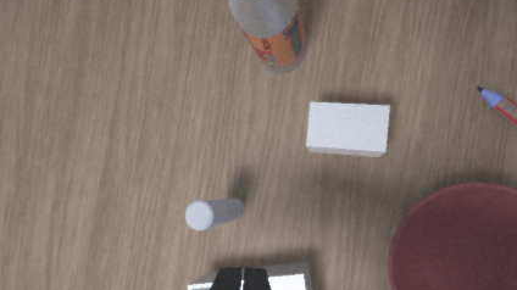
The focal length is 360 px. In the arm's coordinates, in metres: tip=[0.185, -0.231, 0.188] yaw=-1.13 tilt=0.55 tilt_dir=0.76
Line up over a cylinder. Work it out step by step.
Cylinder: at (213, 212)
Going straight down, the gripper lands at: (290, 230)
Error right in the image: about -0.042 m
Error up in the image: about 0.019 m
Image right, in the arm's axes = (cos(yaw), sin(yaw)) = (cos(-1.13), sin(-1.13)) = (0.427, -0.904)
Image up, in the arm's axes = (-sin(yaw), cos(yaw)) = (0.904, 0.427)
Move = error right * image right + error up * image up = -0.042 * (0.427, -0.904) + 0.019 * (0.904, 0.427) = (-0.001, 0.046) m
Goal = tip + move = (0.185, -0.231) + (-0.001, 0.046) = (0.184, -0.185) m
Distance to move = sqrt((-0.001)^2 + 0.046^2) = 0.046 m
Lined up before moving (within 0.02 m)? 0.046 >= 0.02, so no
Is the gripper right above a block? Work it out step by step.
Block: at (348, 128)
Going straight down, the gripper lands at: (290, 230)
Error right in the image: about 0.046 m
Error up in the image: about 0.081 m
Image right, in the arm's axes = (cos(yaw), sin(yaw)) = (cos(-1.13), sin(-1.13)) = (0.427, -0.904)
Image up, in the arm's axes = (-sin(yaw), cos(yaw)) = (0.904, 0.427)
Move = error right * image right + error up * image up = 0.046 * (0.427, -0.904) + 0.081 * (0.904, 0.427) = (0.093, -0.007) m
Goal = tip + move = (0.185, -0.231) + (0.093, -0.007) = (0.278, -0.238) m
Distance to move = sqrt(0.093^2 + (-0.007)^2) = 0.093 m
Lined up (within 0.02 m)? 0.093 >= 0.02, so no
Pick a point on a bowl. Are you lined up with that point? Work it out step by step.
Bowl: at (483, 271)
Going straight down, the gripper lands at: (290, 230)
Error right in the image: about 0.150 m
Error up in the image: about -0.024 m
Image right, in the arm's axes = (cos(yaw), sin(yaw)) = (cos(-1.13), sin(-1.13)) = (0.427, -0.904)
Image up, in the arm's axes = (-sin(yaw), cos(yaw)) = (0.904, 0.427)
Move = error right * image right + error up * image up = 0.150 * (0.427, -0.904) + (-0.024) * (0.904, 0.427) = (0.042, -0.146) m
Goal = tip + move = (0.185, -0.231) + (0.042, -0.146) = (0.227, -0.377) m
Distance to move = sqrt(0.042^2 + (-0.146)^2) = 0.152 m
Lined up (within 0.02 m)? 0.152 >= 0.02, so no
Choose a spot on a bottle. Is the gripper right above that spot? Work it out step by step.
Bottle: at (263, 0)
Going straight down, the gripper lands at: (290, 230)
Error right in the image: about -0.006 m
Error up in the image: about 0.145 m
Image right, in the arm's axes = (cos(yaw), sin(yaw)) = (cos(-1.13), sin(-1.13)) = (0.427, -0.904)
Image up, in the arm's axes = (-sin(yaw), cos(yaw)) = (0.904, 0.427)
Move = error right * image right + error up * image up = -0.006 * (0.427, -0.904) + 0.145 * (0.904, 0.427) = (0.129, 0.067) m
Goal = tip + move = (0.185, -0.231) + (0.129, 0.067) = (0.314, -0.164) m
Distance to move = sqrt(0.129^2 + 0.067^2) = 0.145 m
Lined up (within 0.02 m)? 0.145 >= 0.02, so no
